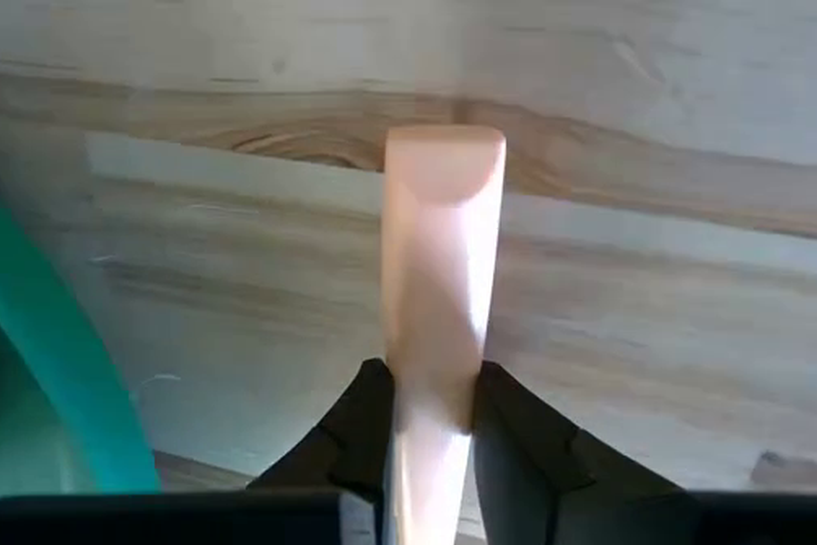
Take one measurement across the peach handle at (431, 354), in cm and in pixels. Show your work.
Actual size ~ 1.7 cm
Edge pixels: (387, 352), (481, 357)
Size in pixels = sqrt((481 - 387)**2 + (357 - 352)**2) = 94 px
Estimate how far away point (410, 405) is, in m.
0.100
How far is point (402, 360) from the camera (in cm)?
9.6
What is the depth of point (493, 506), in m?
0.085
